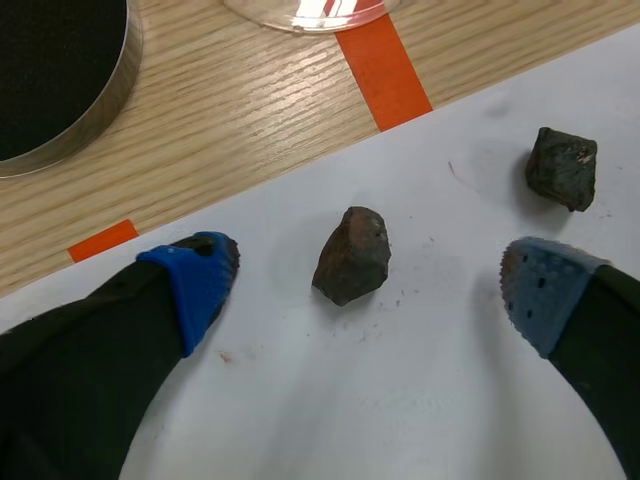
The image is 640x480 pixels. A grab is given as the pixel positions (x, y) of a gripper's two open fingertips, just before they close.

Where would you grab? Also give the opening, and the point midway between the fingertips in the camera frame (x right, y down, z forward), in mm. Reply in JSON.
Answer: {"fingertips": [[489, 183], [598, 168]], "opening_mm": 40, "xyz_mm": [73, -23, 128]}

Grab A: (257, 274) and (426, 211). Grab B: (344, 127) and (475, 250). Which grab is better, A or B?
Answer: A

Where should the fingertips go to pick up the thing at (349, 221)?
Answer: [[293, 224], [412, 292]]

